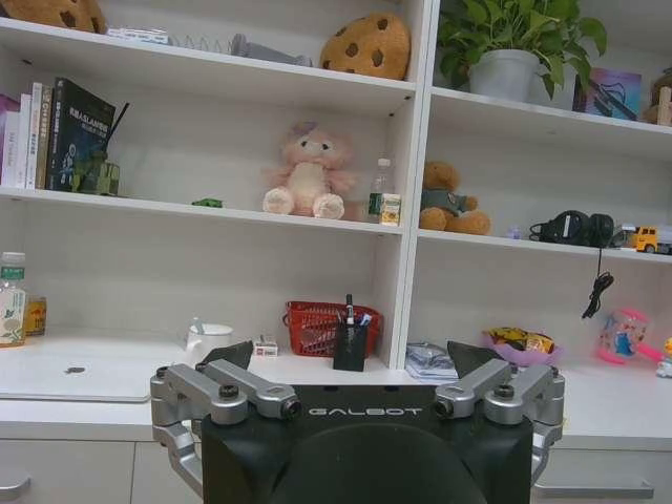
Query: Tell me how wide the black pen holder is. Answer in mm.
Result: That'd be about 70 millimeters.
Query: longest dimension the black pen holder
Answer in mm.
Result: I'd put the black pen holder at 104 millimeters.
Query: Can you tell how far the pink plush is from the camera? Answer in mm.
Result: 1055 millimeters from the camera.
